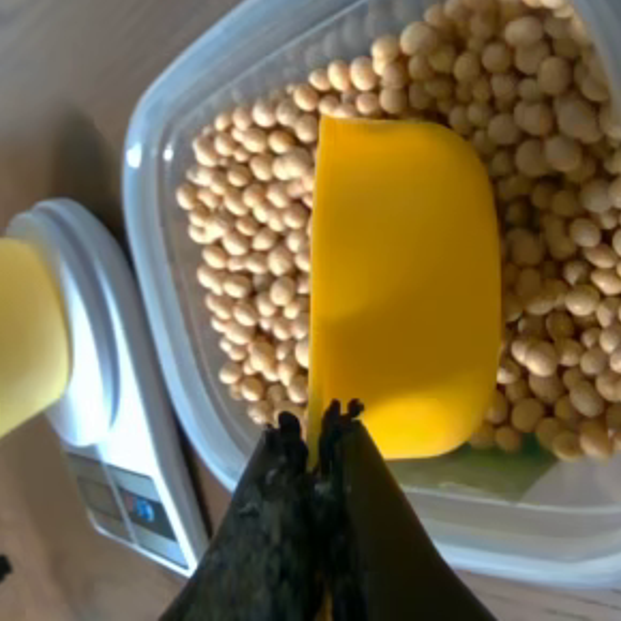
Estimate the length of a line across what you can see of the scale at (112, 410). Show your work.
Physical size ≈ 22.0 cm
Edge pixels: (49, 202), (150, 558)
Size in the image = √((150 - 49)² + (558 - 202)²) = 370 px
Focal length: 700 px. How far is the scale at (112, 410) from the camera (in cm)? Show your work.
Distance from the camera = focal length × physical size / size in the image = 700 × 22.0 / 370 = 41.6 cm
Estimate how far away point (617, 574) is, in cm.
10.2
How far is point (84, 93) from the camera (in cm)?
39.4
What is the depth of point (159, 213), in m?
0.21
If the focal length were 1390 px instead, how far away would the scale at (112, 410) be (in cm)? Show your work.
Distance from the camera = focal length × physical size / size in the image = 1390 × 22.0 / 370 = 82.6 cm
